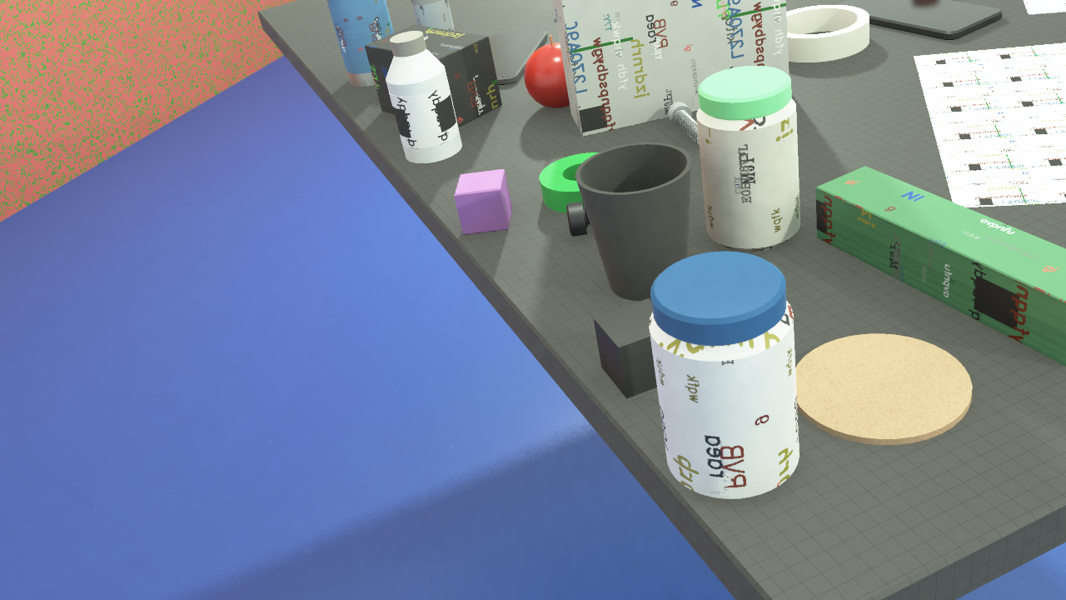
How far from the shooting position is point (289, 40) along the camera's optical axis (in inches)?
53.61

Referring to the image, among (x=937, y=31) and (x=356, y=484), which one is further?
(x=356, y=484)

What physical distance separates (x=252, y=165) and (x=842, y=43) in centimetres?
217.8

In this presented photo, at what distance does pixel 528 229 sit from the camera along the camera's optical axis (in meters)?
0.79

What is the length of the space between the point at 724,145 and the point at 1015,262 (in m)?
0.19

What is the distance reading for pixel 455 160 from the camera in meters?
0.93

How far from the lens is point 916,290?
2.072ft

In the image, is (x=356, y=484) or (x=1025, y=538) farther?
(x=356, y=484)

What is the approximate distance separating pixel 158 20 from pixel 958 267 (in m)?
3.11

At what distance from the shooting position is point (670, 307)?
46.3cm

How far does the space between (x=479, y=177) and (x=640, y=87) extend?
0.20m

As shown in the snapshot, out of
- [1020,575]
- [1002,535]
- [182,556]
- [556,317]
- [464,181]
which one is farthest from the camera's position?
[182,556]

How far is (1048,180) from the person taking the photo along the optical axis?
715mm

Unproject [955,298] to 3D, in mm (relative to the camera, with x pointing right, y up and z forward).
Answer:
(250, 1, 603)

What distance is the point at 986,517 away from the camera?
47.0cm

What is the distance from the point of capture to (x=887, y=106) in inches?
34.05

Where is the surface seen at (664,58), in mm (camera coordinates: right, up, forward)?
(115, 212, 895)
